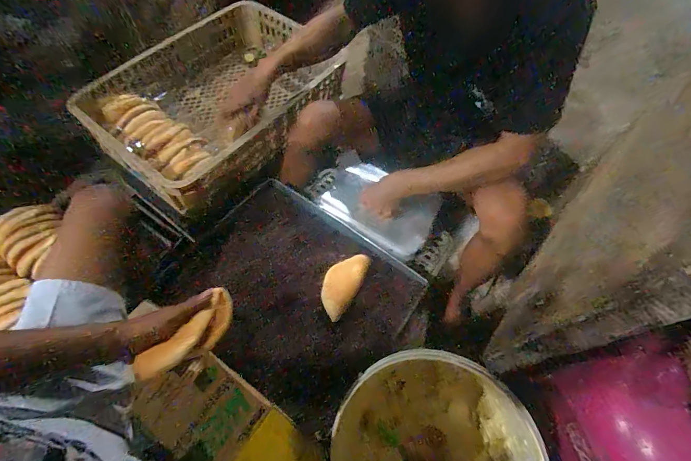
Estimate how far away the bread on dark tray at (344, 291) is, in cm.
74.5
